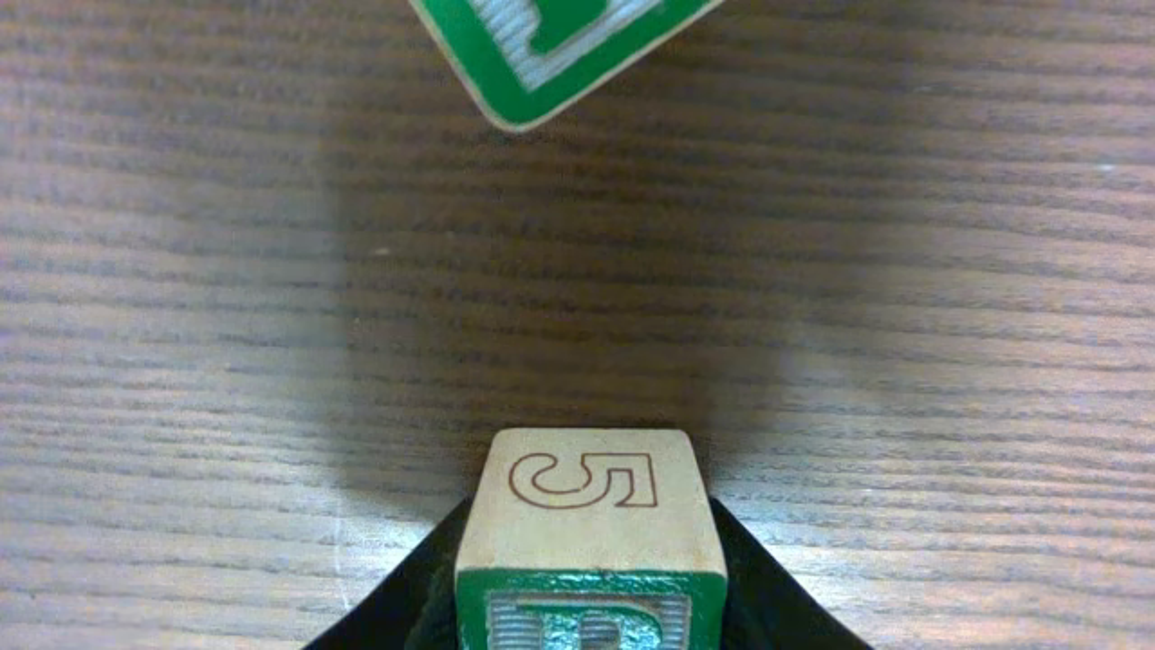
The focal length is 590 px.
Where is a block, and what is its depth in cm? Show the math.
Position in the image: (591, 566)
Edge pixels: (462, 538), (717, 538)
Apparent span = 717 - 462 = 255 px
Actual span ≈ 3.1 cm
Distance = focal length × actual span / apparent span = 590 × 3.1 / 255 = 7.2 cm
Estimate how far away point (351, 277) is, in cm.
8.3
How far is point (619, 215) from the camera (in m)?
0.081
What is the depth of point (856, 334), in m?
0.088
